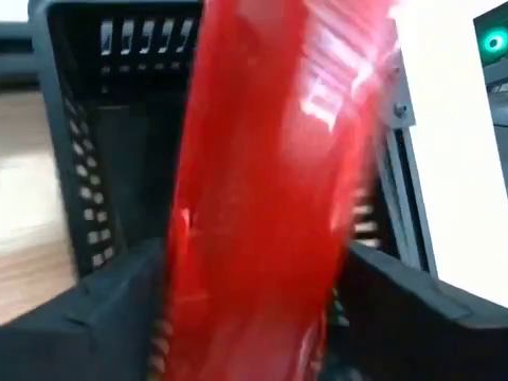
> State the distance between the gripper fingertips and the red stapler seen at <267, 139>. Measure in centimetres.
4.2 centimetres.
